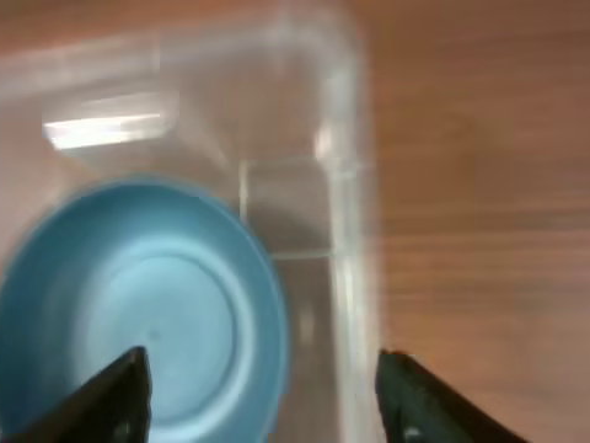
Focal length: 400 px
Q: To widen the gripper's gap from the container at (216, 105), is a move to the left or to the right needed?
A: right
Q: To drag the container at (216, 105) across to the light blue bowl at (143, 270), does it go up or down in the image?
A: down
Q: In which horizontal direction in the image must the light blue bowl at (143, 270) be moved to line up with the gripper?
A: right
